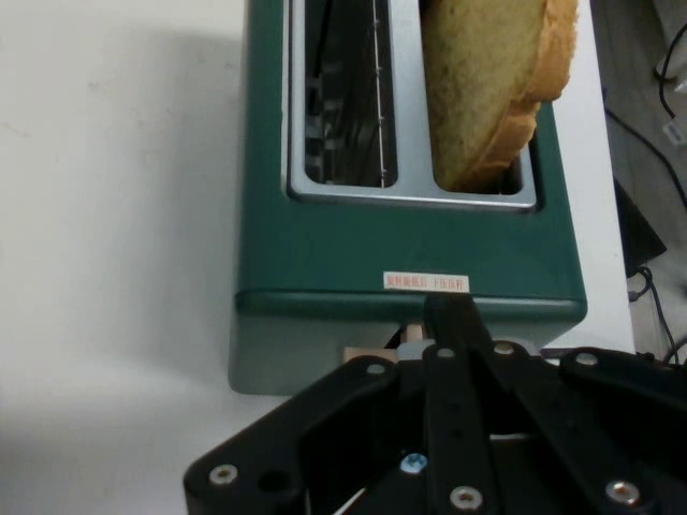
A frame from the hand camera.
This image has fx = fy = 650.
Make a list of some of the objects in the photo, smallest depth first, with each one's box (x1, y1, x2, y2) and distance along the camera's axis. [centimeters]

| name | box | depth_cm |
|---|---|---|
| green toaster | [229, 0, 586, 395] | 23.3 |
| bread slice | [423, 0, 576, 192] | 25.9 |

